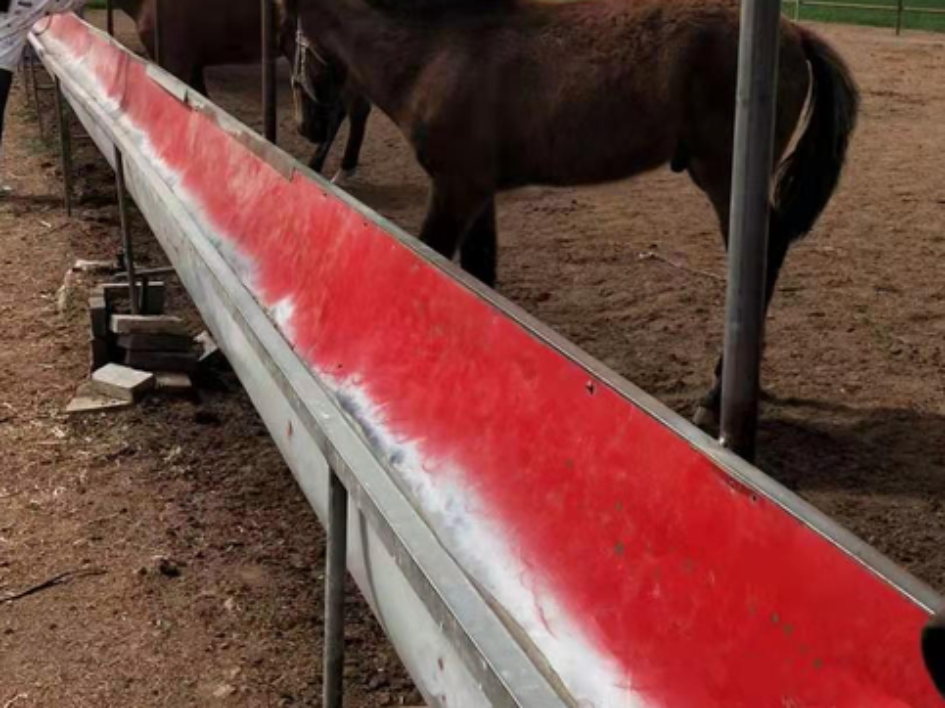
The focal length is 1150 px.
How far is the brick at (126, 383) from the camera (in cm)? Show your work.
Endpoints: (90, 374), (152, 391)
Physical size ≈ 23.0 cm
Size in the image = √((152 − 90)² + (391 − 374)²) = 64 px
Depth = focal length × physical size / size in the image = 1150 × 23.0 / 64 = 413.3 cm
